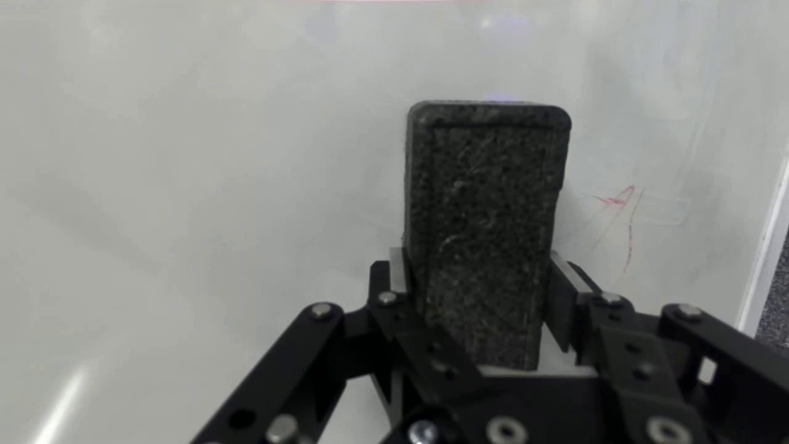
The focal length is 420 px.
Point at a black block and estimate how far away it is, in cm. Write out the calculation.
Location: (487, 227)
Endpoints: (404, 222), (551, 239)
Span in pixels = √((551 − 404)² + (239 − 222)²) = 148 px
Physical span ≈ 5.0 cm
Distance = focal length × physical span / span in pixels = 420 × 5.0 / 148 = 14.2 cm
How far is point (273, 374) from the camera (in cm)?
9.7
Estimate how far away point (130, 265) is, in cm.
17.1
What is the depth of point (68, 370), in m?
0.175
